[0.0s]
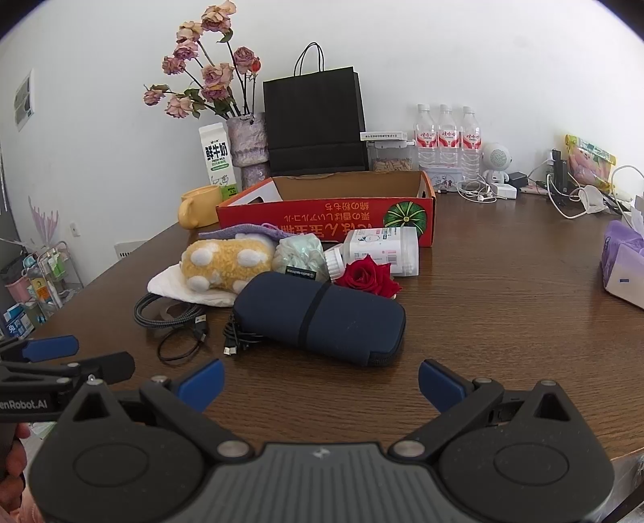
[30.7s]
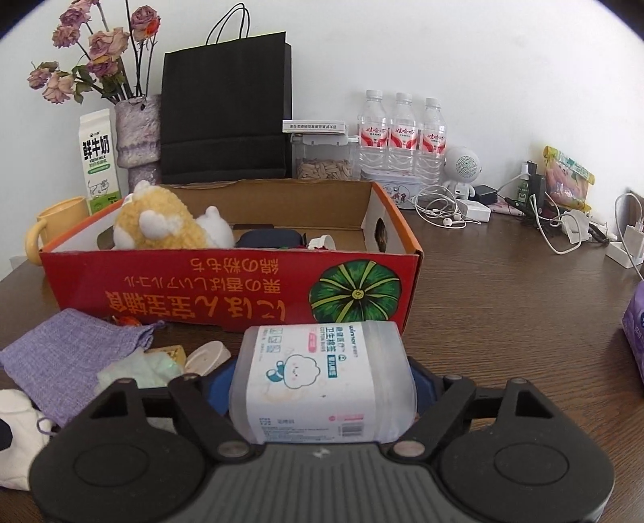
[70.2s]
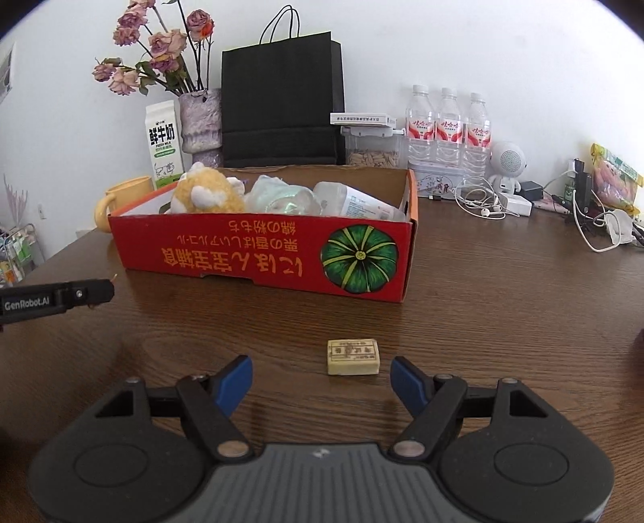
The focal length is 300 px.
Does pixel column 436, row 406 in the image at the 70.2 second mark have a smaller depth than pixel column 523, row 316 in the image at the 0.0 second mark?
yes

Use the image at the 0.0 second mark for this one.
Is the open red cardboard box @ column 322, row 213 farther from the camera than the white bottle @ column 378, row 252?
yes

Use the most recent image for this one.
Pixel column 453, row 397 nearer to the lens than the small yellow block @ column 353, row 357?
yes

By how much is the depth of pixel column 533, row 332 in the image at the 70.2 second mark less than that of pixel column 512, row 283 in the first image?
9.3 cm

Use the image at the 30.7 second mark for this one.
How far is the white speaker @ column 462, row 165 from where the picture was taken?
52.6 cm

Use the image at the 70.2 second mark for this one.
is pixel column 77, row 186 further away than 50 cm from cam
yes

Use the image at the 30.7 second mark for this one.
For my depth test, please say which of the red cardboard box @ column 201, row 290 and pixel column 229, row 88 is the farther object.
pixel column 229, row 88

